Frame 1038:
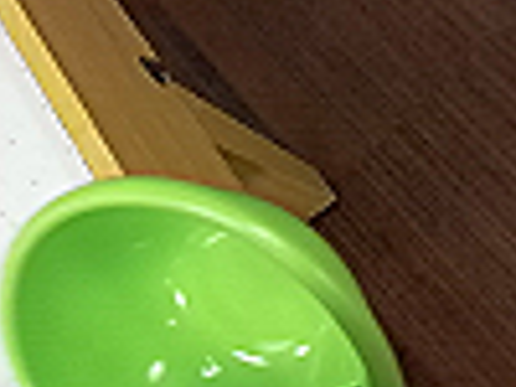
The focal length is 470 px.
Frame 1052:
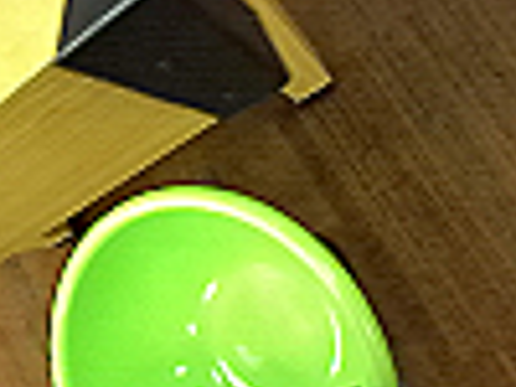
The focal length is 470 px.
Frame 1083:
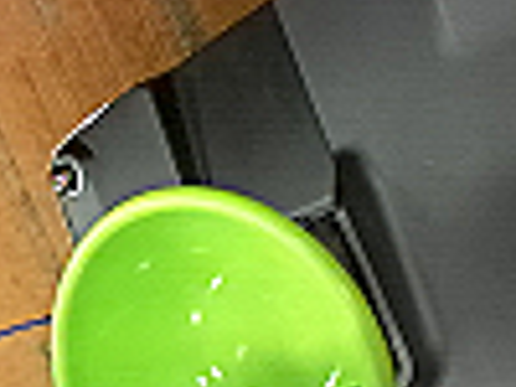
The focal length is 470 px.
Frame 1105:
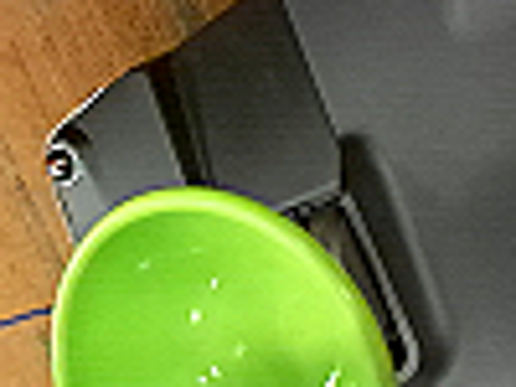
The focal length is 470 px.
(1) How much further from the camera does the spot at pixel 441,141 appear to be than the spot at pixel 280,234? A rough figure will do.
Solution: ~253 millimeters
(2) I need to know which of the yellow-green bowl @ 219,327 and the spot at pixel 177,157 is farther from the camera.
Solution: the spot at pixel 177,157
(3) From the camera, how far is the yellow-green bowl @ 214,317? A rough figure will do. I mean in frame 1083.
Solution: ~161 millimeters
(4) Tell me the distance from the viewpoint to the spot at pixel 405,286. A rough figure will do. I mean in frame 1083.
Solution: ~400 millimeters
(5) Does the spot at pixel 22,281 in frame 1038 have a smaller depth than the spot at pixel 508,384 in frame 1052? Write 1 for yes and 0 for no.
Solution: 1
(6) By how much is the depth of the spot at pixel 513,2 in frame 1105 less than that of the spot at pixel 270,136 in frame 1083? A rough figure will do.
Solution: 177 millimeters
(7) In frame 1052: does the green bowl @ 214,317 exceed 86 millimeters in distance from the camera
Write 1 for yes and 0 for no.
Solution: 1
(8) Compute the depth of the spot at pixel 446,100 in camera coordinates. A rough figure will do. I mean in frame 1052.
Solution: ~833 millimeters
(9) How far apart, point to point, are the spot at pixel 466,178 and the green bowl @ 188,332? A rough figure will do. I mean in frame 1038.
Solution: ~795 millimeters
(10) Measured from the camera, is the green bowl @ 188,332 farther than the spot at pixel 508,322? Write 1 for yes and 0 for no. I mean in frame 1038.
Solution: 0
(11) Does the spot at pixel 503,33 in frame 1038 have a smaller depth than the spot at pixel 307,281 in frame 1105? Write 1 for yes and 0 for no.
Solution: 0
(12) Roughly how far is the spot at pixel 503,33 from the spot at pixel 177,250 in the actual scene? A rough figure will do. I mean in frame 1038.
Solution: ~890 millimeters
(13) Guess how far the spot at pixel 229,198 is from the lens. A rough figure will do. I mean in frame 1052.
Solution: ~174 millimeters
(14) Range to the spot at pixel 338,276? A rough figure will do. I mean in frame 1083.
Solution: ~134 millimeters
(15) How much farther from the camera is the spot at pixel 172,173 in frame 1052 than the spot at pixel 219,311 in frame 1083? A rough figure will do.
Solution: 908 millimeters
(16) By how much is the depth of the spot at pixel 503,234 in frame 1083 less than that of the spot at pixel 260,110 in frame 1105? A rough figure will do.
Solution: 145 millimeters
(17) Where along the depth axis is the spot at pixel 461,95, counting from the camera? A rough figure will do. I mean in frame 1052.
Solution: ~823 millimeters
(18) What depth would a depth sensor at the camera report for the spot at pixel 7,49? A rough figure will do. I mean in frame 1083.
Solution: ~1108 millimeters
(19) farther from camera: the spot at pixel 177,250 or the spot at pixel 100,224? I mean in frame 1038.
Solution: the spot at pixel 177,250
